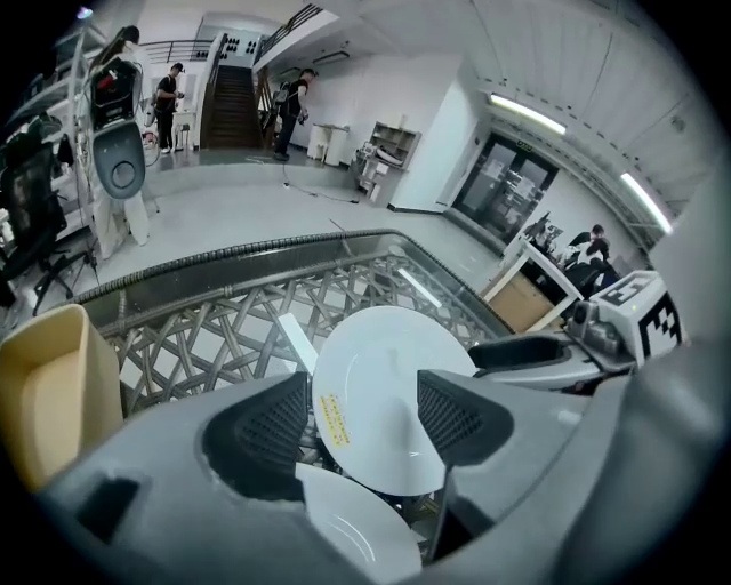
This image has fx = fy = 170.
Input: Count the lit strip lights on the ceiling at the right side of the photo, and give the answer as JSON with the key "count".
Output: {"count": 2}
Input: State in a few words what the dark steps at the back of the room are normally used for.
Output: Walking between floor levels.
Input: what is distance between the table near (230, 320) and the surface at (283, 225)
Give it in feet.
Output: 5.2 ft.
Input: the table near (230, 320) further than 0.3 ft from cam
Output: Yes.
Input: Is it more than 1 ft from the camera to the surface at (345, 302)?
Output: No.
Input: Camera distance of the surface at (320, 197)? Give it in feet.
Output: 7.4 ft.
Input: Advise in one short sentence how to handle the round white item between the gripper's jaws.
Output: Grip it gently but firmly by its edges and keep it steady so it doesn't slip or break.
